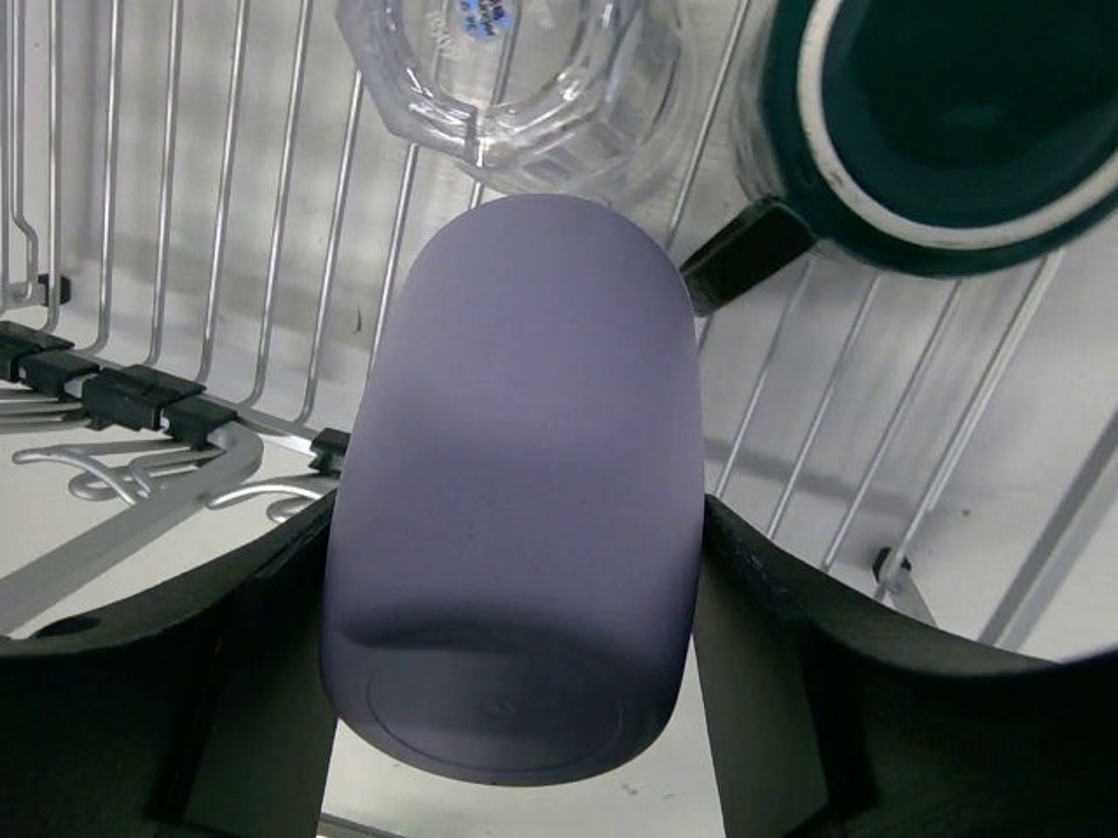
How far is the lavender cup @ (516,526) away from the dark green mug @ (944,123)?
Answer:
11.8 cm.
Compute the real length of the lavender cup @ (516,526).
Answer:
11.5 cm.
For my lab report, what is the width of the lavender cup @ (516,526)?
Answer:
6.0 cm.
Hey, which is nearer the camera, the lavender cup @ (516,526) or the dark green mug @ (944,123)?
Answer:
The lavender cup.
